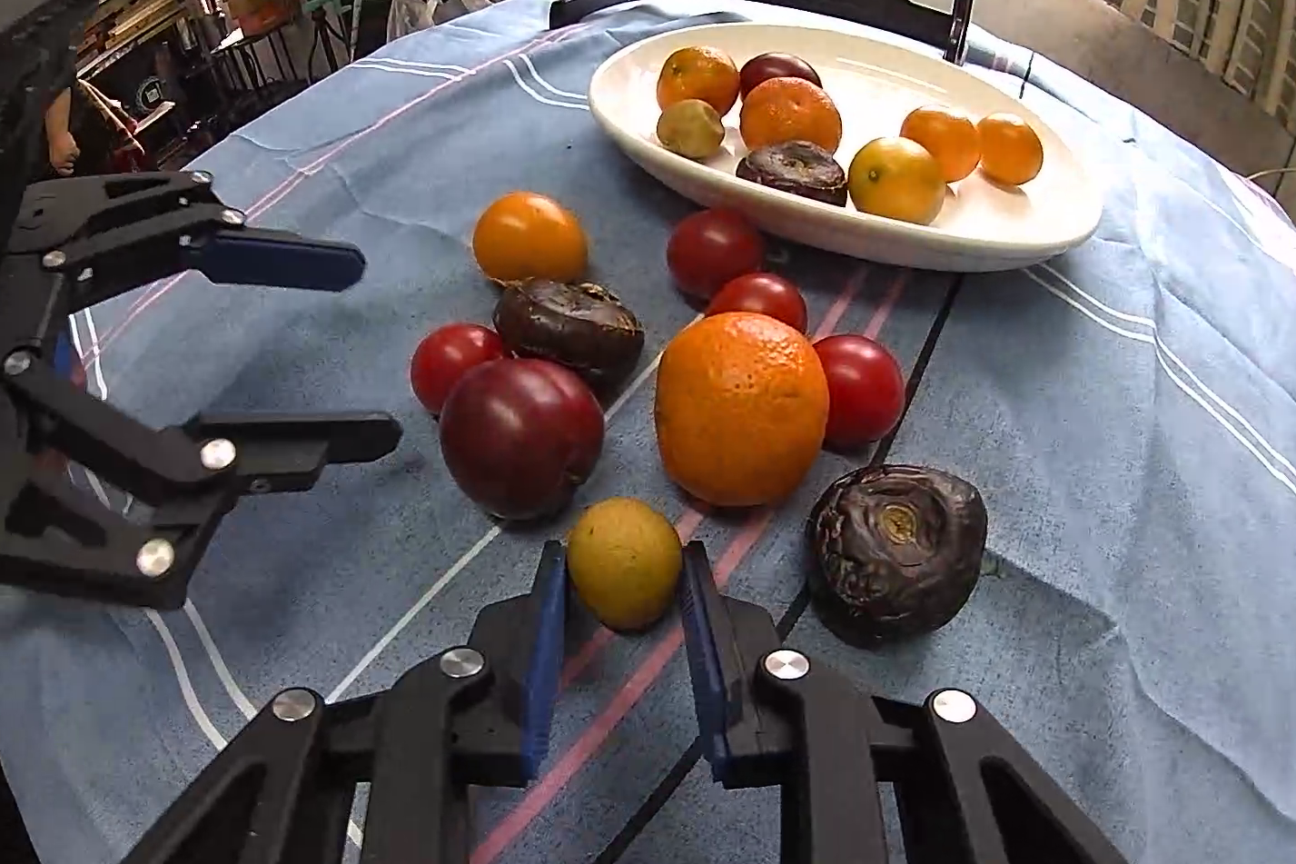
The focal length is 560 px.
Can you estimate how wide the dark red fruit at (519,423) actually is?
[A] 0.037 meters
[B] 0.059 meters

A

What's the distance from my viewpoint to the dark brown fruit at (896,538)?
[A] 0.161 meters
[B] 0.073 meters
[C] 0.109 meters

C

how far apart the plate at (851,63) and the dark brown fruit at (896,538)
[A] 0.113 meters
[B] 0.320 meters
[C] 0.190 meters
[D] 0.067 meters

B

